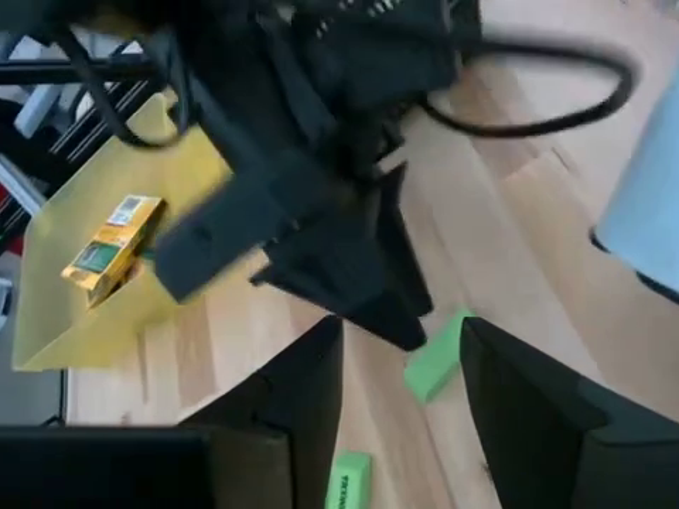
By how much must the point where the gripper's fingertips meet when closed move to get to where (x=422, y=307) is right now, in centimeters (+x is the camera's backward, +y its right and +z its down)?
(-12.0, 2.6, 0.8)

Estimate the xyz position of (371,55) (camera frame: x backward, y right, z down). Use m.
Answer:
(-0.173, 0.012, -0.075)

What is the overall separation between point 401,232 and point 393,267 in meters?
0.02

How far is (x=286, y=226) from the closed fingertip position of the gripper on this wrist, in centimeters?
4.3

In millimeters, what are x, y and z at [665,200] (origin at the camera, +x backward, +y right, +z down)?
(-117, 86, -14)

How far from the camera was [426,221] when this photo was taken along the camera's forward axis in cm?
30.2

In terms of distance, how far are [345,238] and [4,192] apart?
4.067 ft

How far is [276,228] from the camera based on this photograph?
0.12m

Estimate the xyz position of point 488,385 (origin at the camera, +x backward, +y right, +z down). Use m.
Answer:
(-0.085, 0.028, 0.025)

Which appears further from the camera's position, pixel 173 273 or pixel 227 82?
pixel 227 82

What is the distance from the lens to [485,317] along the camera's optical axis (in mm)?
260

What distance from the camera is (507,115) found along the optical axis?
28.9 cm

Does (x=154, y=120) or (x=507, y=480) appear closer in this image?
(x=507, y=480)

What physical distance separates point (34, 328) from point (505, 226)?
18.39 inches

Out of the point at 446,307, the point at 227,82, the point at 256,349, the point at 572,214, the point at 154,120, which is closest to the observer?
the point at 227,82

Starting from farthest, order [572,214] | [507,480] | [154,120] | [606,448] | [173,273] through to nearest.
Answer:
[154,120] > [572,214] > [173,273] > [507,480] > [606,448]

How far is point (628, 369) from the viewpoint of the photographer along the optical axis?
0.694 ft

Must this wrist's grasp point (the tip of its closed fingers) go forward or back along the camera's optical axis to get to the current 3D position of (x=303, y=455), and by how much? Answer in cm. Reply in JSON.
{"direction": "back", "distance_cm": 4.2}

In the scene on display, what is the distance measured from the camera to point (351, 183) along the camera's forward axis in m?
0.19

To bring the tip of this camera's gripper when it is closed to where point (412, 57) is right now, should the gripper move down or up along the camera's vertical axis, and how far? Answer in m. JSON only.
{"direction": "up", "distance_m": 0.093}

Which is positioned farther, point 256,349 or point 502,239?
point 256,349

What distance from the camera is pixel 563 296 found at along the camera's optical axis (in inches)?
9.39

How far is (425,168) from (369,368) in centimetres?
14.0

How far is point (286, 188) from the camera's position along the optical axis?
126 millimetres

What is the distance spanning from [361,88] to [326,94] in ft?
0.05

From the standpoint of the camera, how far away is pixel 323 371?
78mm

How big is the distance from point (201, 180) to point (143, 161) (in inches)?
4.17
